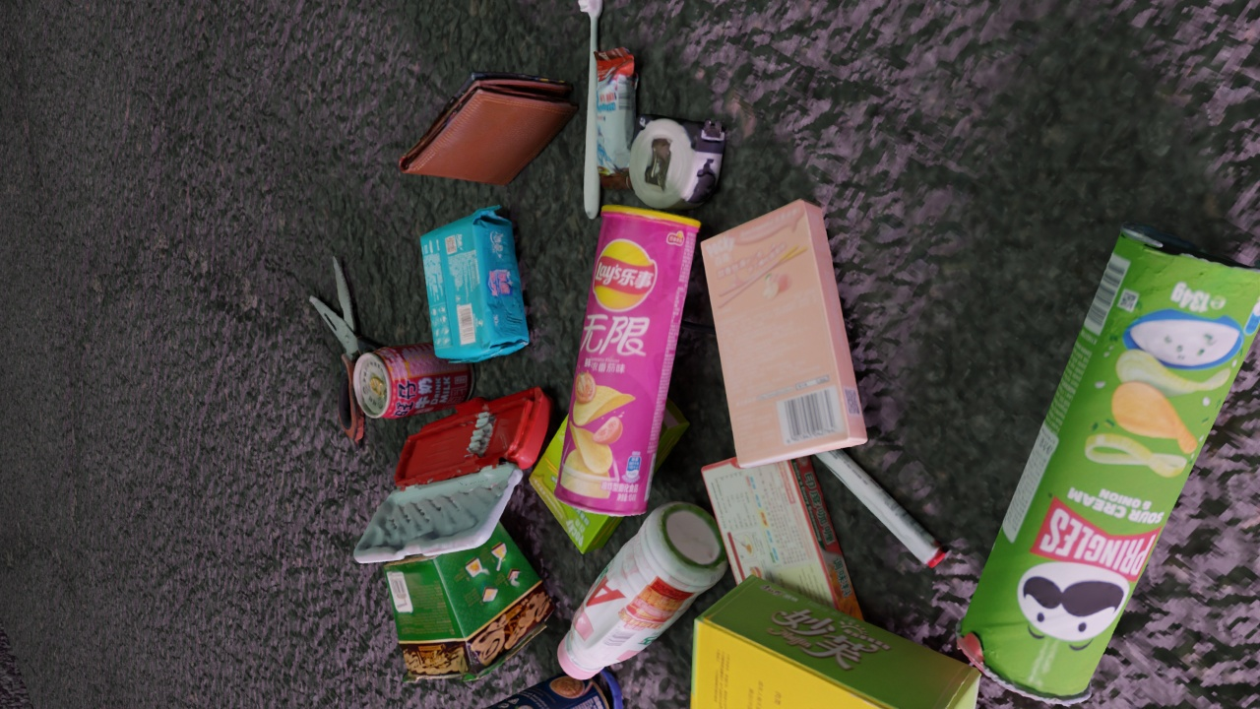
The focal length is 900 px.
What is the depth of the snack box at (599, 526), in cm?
72.8
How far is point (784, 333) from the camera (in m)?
0.57
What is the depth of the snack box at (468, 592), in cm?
79.4
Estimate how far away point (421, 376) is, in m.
0.81
